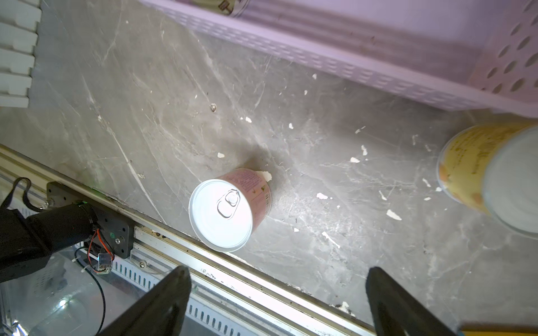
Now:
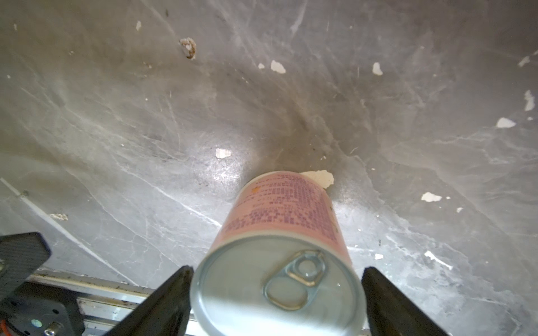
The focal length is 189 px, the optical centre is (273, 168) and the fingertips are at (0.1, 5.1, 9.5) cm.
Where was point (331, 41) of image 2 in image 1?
[271, 111]
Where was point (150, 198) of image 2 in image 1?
[184, 173]
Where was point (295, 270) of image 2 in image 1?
[229, 199]
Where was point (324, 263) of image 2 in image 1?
[239, 196]
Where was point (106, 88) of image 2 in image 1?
[177, 119]
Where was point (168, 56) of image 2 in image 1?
[205, 109]
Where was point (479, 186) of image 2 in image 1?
[347, 194]
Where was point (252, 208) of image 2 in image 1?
[223, 176]
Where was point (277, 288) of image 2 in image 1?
[221, 207]
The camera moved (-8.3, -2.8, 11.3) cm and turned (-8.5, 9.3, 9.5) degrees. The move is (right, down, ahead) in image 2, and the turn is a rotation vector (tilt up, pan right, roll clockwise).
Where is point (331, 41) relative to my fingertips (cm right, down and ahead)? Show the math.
Match in image 1: (271, 111)
Lens distortion: small
Corrected for the turn = (271, 111) rotated by (8.5, -9.3, -9.5) degrees = (226, 81)
Shift in x = 226 - 331 = -105 px
Pixels from centre = 226 - 273 = -47 px
Depth = (focal length * move right - pixels from centre * move ahead) / shift = (189 * (-8.3) - (-47) * 11.3) / (-105) = (-1568.7 - (-531.1)) / (-105) = -1037.6 / (-105) = 9.9 cm
Right of the camera: about 3.0 cm
Down from the camera: about -6.2 cm
Offset = (right, down, depth) - fingertips = (3.0, -6.2, 9.9) - (0.1, 5.1, 9.5) = (2.9, -11.3, 0.4) cm
Between the fingers? no
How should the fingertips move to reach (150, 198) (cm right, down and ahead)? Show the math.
Match in image 1: (184, 173)
Lens distortion: small
Corrected for the turn = (184, 173) rotated by (8.5, -9.3, -9.5) degrees = (143, 163)
Shift in y = 163 - 198 = -35 px
Pixels from centre = 163 - 168 = -5 px
Depth = (focal length * move down - pixels from centre * move ahead) / shift = (189 * (-2.8) - (-5) * 11.3) / (-35) = (-529.2 - (-56.5)) / (-35) = -472.7 / (-35) = 13.5 cm
Right of the camera = (x - centre x) * depth / focal length = (150 - 273) * 13.5 / 189 = -8.8 cm
Down from the camera = (y - centre y) * depth / focal length = (198 - 168) * 13.5 / 189 = 2.1 cm
Offset = (right, down, depth) - fingertips = (-8.8, 2.1, 13.5) - (0.1, 5.1, 9.5) = (-8.9, -3.0, 4.0) cm
Between the fingers? no
